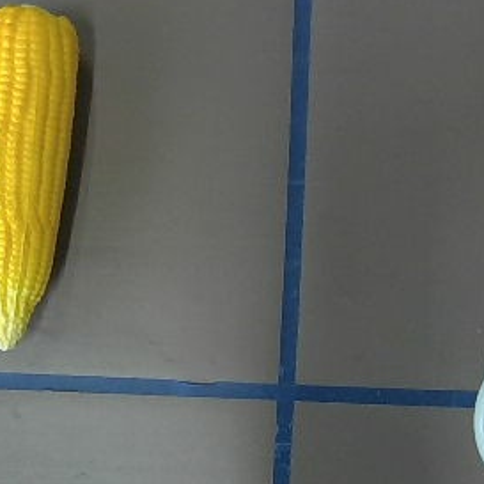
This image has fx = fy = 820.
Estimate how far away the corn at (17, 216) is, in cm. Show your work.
True span ≈ 18.3 cm
Endpoints: (7, 350), (34, 5)
Span in pixels = √((34 − 7)² + (350 − 5)²) = 346 px
Depth = focal length × true span ÷ span in pixels = 820 × 18.3 ÷ 346 = 43.4 cm
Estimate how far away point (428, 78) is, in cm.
45.9
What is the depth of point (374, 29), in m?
0.457
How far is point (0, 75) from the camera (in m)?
0.422
